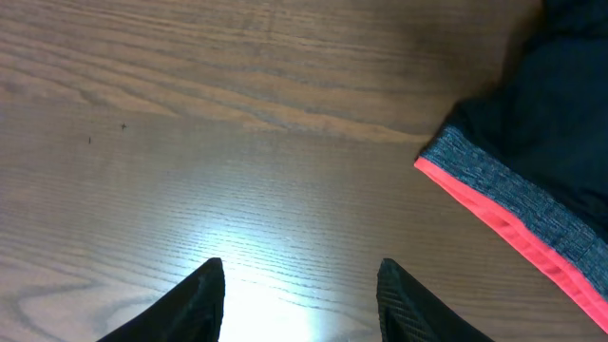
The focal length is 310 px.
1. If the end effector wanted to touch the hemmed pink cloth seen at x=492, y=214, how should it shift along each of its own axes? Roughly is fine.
Move 0.17 m to the right, 0.08 m down and 0.16 m forward.
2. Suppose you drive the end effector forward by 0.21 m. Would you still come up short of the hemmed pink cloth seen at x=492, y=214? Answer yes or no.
no
